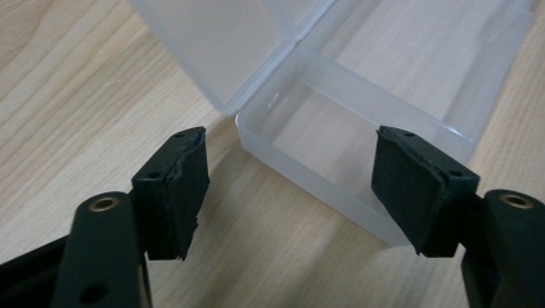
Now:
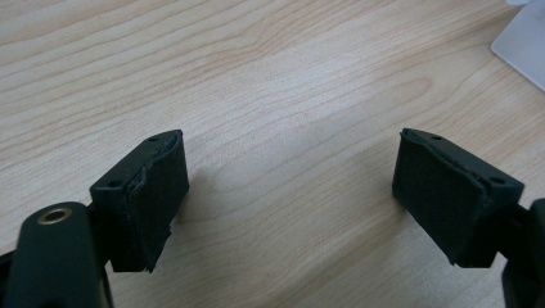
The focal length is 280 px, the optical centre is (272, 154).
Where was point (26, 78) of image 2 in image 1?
out of view
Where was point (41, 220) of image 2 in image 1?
on the gripper
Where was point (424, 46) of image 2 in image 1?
hidden
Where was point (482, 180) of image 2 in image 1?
on the gripper
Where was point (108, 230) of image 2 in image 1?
on the gripper
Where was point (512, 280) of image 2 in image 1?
on the gripper
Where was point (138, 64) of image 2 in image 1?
out of view
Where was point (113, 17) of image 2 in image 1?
out of view
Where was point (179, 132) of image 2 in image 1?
on the gripper
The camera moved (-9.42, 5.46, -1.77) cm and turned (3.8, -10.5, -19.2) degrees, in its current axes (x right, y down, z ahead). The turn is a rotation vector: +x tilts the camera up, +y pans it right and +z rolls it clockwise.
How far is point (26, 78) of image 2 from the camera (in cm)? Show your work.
In image 1: out of view, so can't triangulate
Estimated depth ≈ 12.2 cm
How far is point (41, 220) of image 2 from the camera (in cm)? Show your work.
In image 1: it moves with the camera, so can't triangulate
Estimated depth ≈ 5.9 cm
